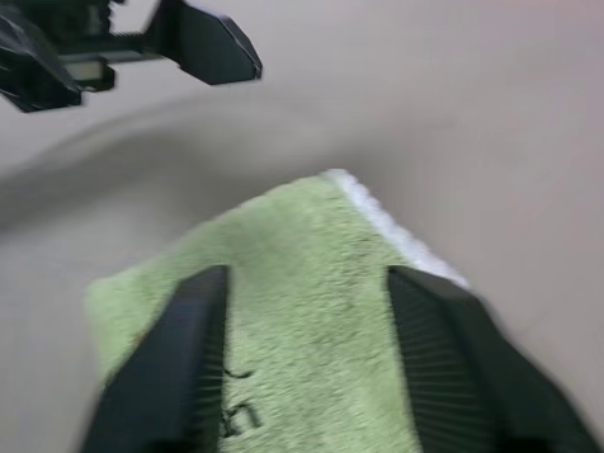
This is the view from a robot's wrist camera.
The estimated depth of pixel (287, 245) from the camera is 8.9 inches.
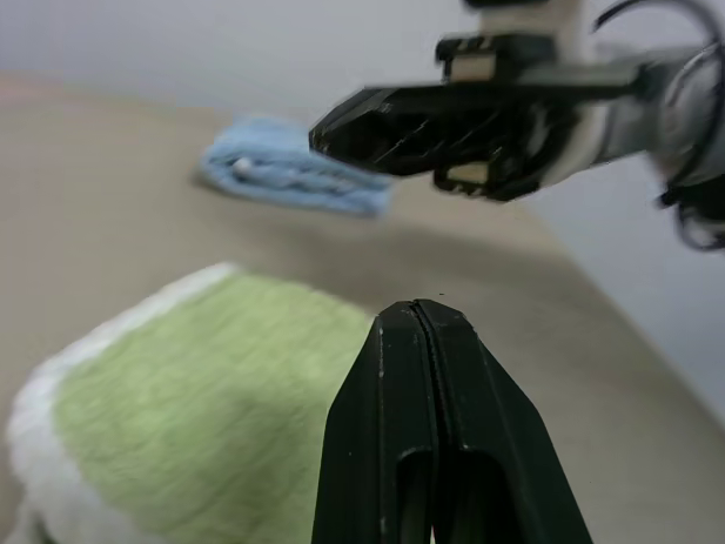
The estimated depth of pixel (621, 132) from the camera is 8.7 inches.
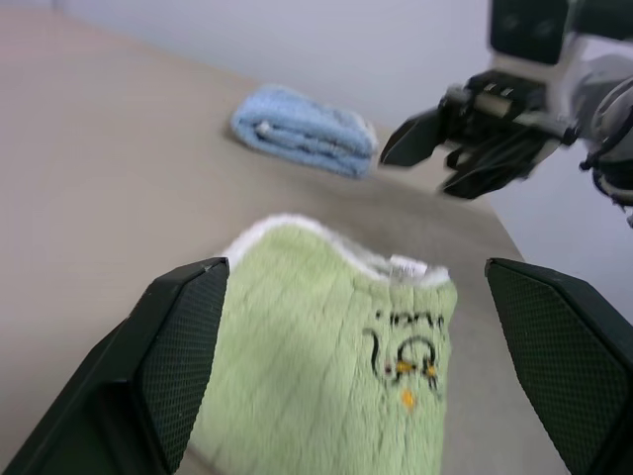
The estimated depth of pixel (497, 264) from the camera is 4.0 inches.
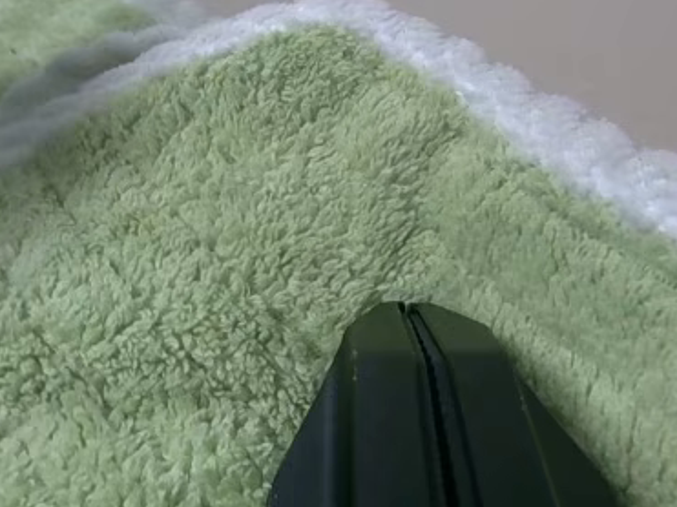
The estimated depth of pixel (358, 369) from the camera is 3.0 inches.
